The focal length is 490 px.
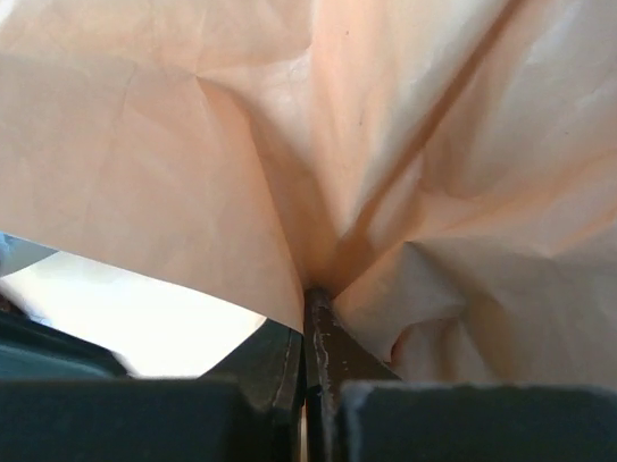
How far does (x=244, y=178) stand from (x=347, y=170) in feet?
0.100

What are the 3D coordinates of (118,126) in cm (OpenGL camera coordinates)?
(-5.6, 3.1, -14.5)

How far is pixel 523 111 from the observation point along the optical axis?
0.103 metres

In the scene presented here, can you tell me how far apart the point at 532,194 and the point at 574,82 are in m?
0.024

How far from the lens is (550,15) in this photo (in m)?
0.095

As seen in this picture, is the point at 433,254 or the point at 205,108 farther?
the point at 205,108

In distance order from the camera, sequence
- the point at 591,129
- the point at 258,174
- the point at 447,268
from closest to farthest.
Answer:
the point at 591,129, the point at 447,268, the point at 258,174

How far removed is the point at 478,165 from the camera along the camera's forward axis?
114 mm

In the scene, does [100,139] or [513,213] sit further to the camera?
[100,139]

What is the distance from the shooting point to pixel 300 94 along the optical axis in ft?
0.440

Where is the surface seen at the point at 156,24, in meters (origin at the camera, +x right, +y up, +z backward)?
(-0.044, 0.060, -0.142)

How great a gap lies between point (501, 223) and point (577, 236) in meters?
0.016

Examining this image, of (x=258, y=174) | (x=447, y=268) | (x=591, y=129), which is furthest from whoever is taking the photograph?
(x=258, y=174)

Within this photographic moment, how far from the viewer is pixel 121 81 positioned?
0.482 feet

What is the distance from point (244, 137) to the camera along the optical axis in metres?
0.142

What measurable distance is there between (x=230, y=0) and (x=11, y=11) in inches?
2.63

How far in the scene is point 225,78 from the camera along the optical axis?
142mm

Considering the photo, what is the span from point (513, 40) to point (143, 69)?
0.336 ft

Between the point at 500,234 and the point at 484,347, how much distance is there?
3.3 cm

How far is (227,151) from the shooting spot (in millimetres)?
141

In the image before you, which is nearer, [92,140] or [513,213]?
[513,213]

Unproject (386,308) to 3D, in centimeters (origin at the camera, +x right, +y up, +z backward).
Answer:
(2.0, -2.0, -12.8)

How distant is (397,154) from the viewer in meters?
0.121
